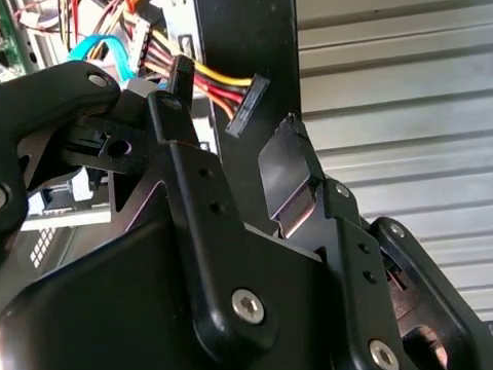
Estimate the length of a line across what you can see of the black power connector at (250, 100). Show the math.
Actual size ≈ 2.5 cm
Opposite edges: (232, 136), (263, 77)
Size in the image = √((263 − 232)² + (136 − 77)²) = 67 px
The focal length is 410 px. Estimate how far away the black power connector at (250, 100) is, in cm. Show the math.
Distance = focal length × actual size / size in the image = 410 × 2.5 / 67 = 15.3 cm
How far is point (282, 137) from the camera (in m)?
0.15
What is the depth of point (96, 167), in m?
0.11
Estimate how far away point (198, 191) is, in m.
0.08
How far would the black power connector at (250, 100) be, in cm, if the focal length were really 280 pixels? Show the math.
Distance = focal length × actual size / size in the image = 280 × 2.5 / 67 = 10.4 cm
